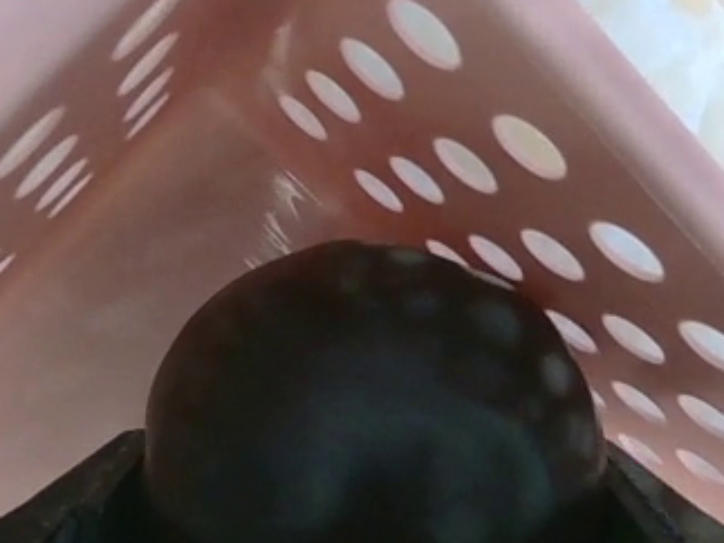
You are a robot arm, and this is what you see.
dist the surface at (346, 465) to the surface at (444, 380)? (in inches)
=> About 0.5 in.
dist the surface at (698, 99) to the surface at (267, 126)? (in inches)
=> About 3.2 in.
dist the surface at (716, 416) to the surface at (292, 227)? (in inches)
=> About 2.8 in.
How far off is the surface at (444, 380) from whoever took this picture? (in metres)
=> About 0.102 m.
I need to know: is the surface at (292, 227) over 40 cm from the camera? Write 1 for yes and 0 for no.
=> 0
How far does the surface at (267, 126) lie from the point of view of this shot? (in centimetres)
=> About 15.6 cm.
